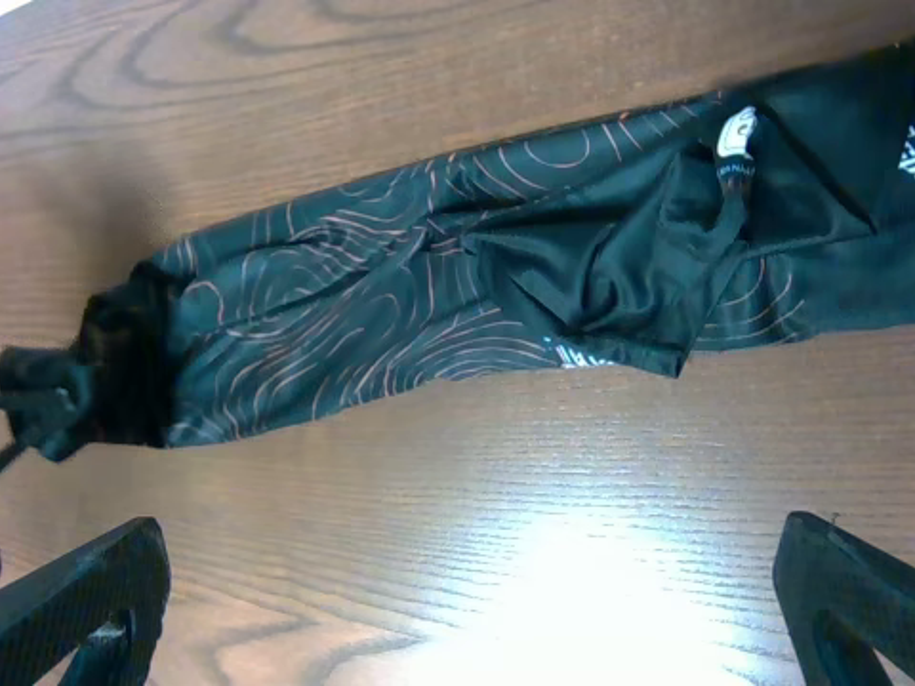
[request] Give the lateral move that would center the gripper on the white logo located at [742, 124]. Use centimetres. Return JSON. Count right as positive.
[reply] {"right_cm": 12.6}
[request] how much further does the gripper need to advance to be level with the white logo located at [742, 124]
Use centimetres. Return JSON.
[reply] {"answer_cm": 22.9}
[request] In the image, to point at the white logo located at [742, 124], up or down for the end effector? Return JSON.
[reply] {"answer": "up"}
